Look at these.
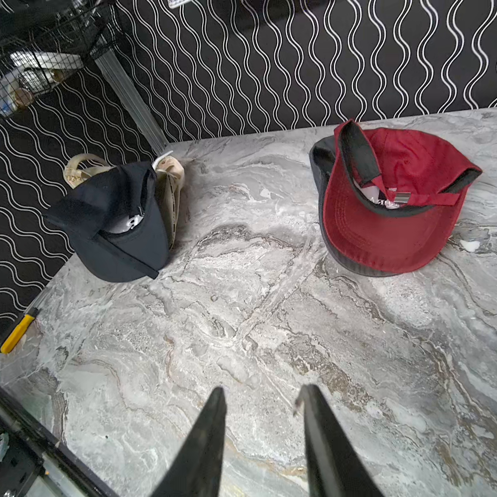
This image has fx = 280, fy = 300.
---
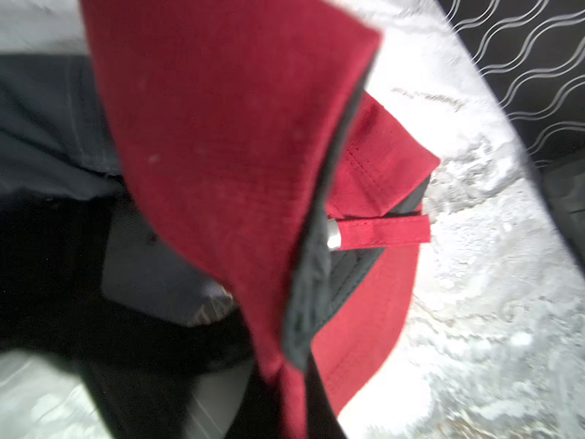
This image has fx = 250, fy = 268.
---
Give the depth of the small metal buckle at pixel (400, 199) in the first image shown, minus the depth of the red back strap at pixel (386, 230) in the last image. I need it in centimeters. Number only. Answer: 26.2
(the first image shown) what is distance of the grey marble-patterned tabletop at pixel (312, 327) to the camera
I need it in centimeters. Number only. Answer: 37.3
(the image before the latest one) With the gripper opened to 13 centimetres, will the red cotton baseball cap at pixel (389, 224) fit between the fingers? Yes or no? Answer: no
